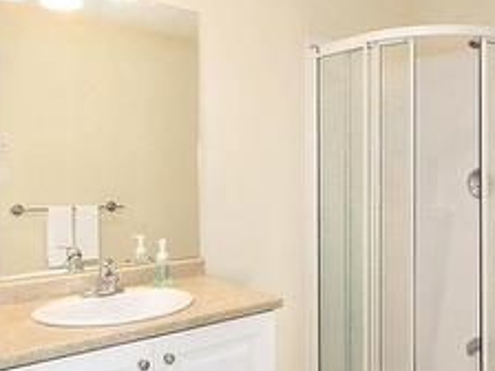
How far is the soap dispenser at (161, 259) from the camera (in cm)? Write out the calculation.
Opposite edges: (161, 238), (162, 286)
Actual size ≈ 19.7 cm
Size in the image = √((162 − 161)² + (286 − 238)²) = 48 px
Focal length ≈ 520 px
Depth = focal length × actual size ÷ size in the image = 520 × 19.7 ÷ 48 = 213.4 cm
